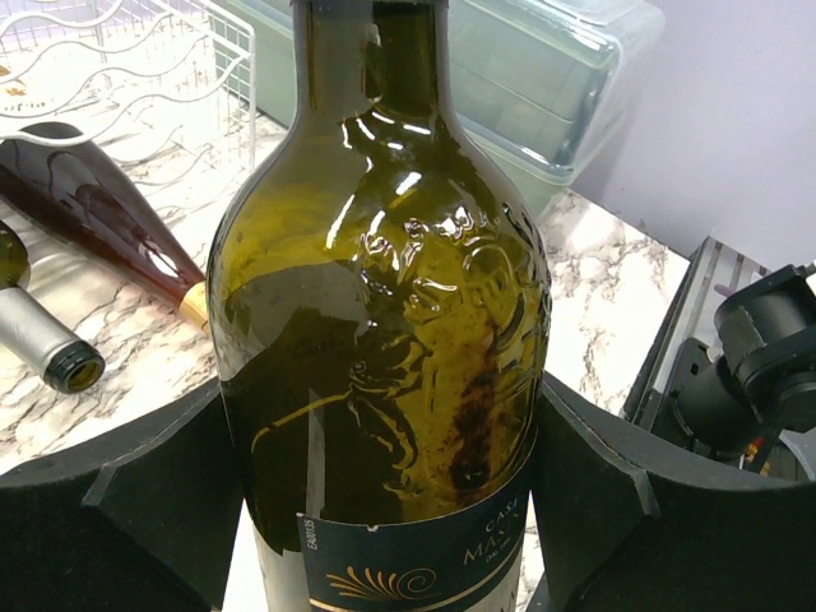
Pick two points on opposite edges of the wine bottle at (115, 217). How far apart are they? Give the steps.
Physical span ≈ 5.8 cm
Edge pixels: (91, 256), (136, 186)
Apparent span = √((136 − 91)² + (256 − 186)²) = 83 px
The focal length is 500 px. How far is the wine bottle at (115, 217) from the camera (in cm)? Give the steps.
Distance = focal length × physical span / apparent span = 500 × 5.8 / 83 = 34.9 cm
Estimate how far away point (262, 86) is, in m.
0.532
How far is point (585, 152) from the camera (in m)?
0.436
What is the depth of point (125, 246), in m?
0.334
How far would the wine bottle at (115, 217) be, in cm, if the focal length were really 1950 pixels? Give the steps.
Distance = focal length × physical span / apparent span = 1950 × 5.8 / 83 = 136.3 cm
